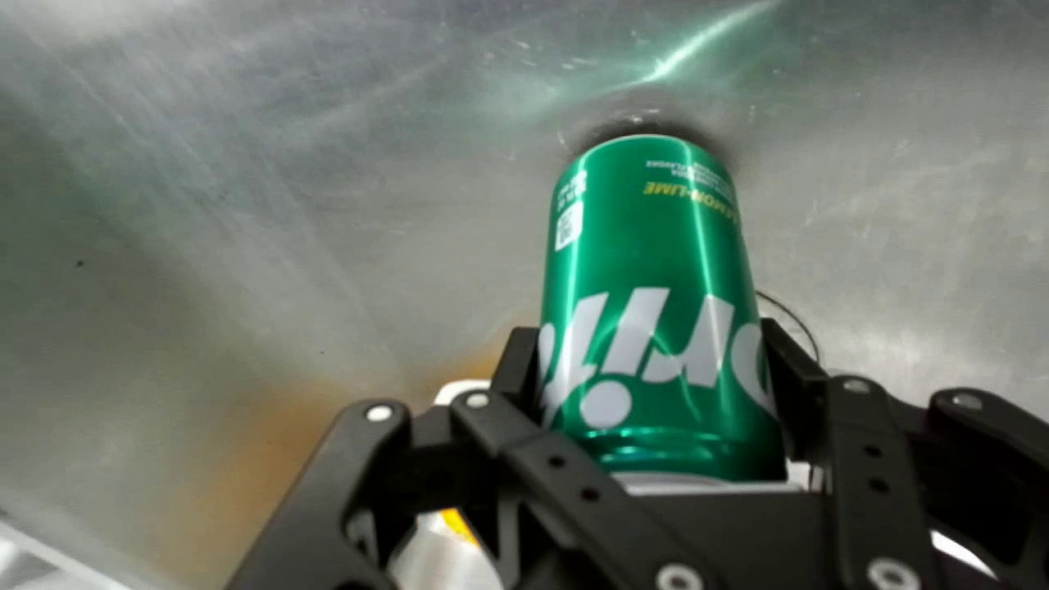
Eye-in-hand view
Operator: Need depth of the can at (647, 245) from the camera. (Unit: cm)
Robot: I'd say 13.2 cm.
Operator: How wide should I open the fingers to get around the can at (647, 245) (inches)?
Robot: Best guess: 1.9 in.
